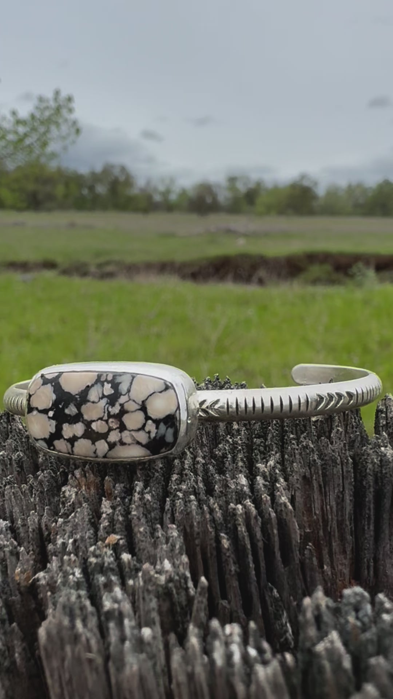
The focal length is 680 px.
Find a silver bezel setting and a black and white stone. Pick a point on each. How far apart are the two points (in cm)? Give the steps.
Silver bezel setting: pixel (142, 370), depth ~ 10.6 cm
Black and white stone: pixel (103, 414), depth ~ 10.4 cm
Offset across the image ~ 0.9 cm
Depth offset = 10.6 - 10.4 = 0.2 cm
Total distance = sqrt(offset across the image**2 + depth offset**2) = sqrt(0.9**2 + 0.2**2) = 0.9 cm
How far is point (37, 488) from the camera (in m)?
0.102
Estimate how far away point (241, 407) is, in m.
0.111
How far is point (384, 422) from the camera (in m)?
0.113
